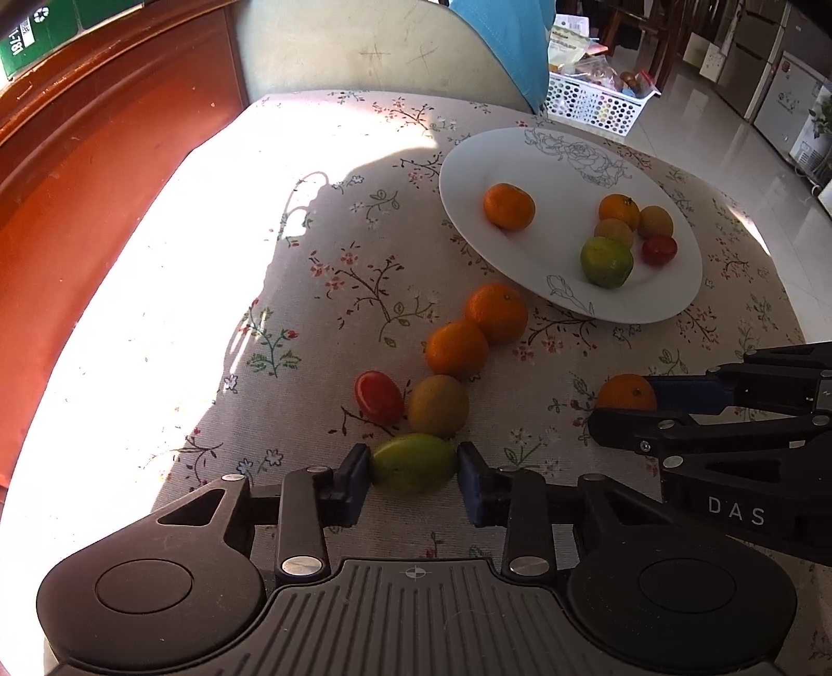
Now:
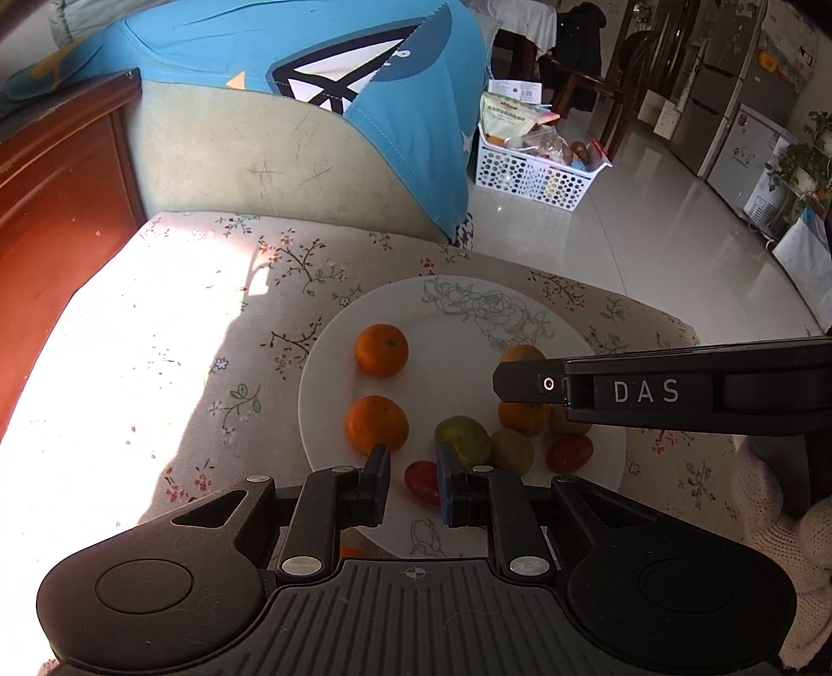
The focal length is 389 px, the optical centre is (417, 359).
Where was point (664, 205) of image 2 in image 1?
[712, 140]
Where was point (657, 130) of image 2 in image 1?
[702, 72]
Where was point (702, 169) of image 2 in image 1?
[749, 112]
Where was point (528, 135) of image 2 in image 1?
[580, 62]
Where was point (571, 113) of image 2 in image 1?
[617, 50]
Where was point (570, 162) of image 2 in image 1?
[621, 89]
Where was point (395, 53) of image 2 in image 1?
out of view
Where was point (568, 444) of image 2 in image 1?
[658, 239]
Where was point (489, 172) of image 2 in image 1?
hidden
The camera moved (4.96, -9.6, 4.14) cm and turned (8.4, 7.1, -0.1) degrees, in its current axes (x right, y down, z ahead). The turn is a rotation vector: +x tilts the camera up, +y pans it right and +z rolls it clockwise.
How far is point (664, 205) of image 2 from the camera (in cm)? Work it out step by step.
Same point in image 1: (712, 140)
Lens distortion: too large to triangulate
Depth by eye ≈ 145.3 cm
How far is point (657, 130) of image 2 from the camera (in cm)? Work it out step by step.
Same point in image 1: (702, 72)
Lens distortion: too large to triangulate
Depth by eye ≈ 240.5 cm
